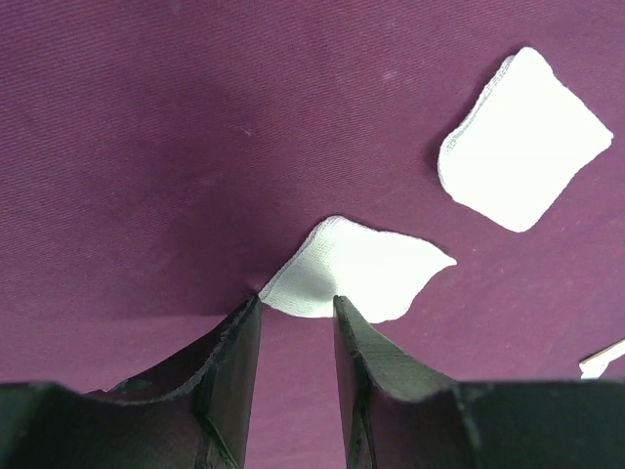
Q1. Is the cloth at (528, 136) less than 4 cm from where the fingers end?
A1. no

